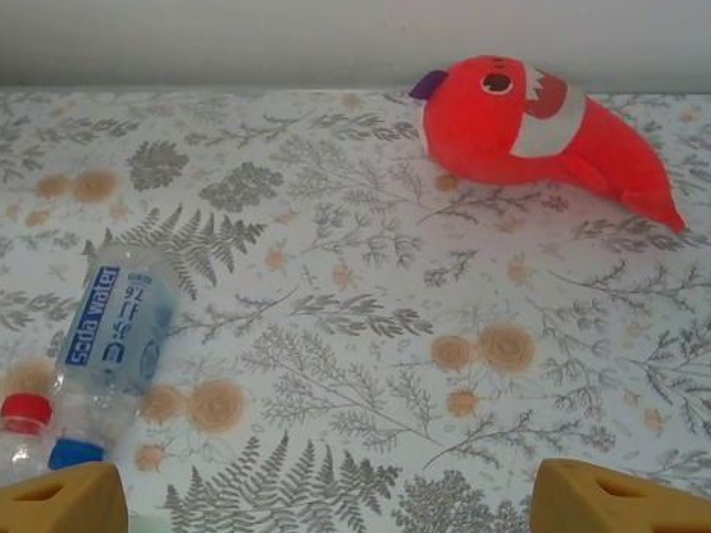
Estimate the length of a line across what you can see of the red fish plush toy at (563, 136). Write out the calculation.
True size ≈ 18.8 cm
Edges: (427, 104), (660, 160)
Size in pixels = √((660 - 427)² + (160 - 104)²) = 240 px
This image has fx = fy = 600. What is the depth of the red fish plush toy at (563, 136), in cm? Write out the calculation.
Depth = focal length × true size / size in pixels = 600 × 18.8 / 240 = 47.0 cm
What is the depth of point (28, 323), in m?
0.480
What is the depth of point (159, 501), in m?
0.399
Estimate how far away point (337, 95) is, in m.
0.598
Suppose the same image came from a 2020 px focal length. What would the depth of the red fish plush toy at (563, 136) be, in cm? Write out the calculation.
Depth = focal length × true size / size in pixels = 2020 × 18.8 / 240 = 158.2 cm
